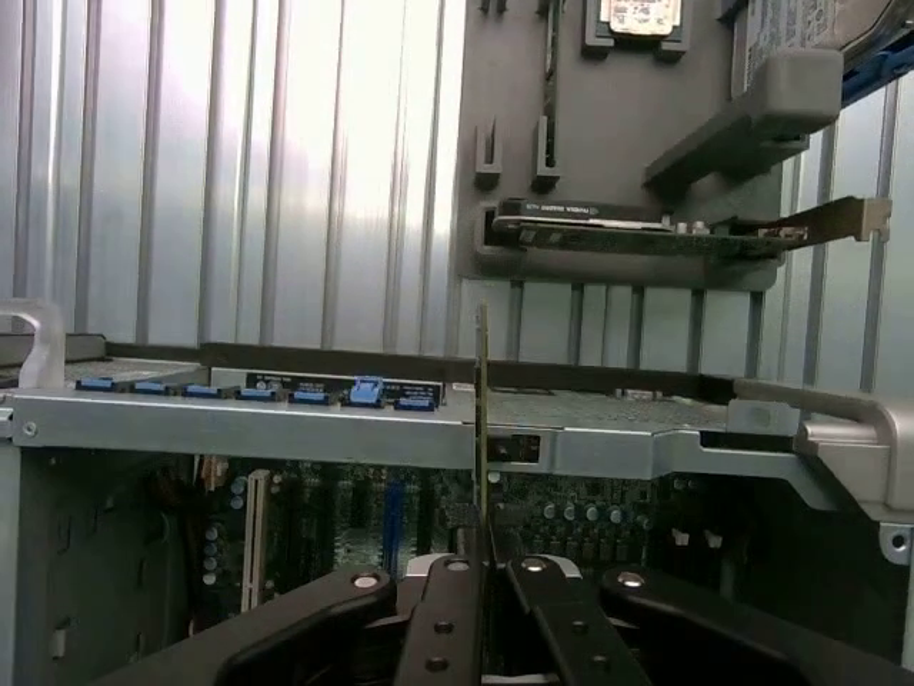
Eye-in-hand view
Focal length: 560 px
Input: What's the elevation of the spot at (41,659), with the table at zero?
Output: 5.7 in
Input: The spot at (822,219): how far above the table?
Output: 4.1 in
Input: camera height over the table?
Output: 14.4 in
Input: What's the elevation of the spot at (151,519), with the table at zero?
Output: 2.6 in
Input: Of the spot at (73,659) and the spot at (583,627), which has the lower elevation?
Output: the spot at (73,659)
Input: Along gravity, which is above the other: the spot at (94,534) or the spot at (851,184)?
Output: the spot at (94,534)
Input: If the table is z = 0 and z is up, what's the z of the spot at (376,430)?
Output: 6.6 in
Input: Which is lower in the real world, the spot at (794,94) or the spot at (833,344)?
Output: the spot at (833,344)
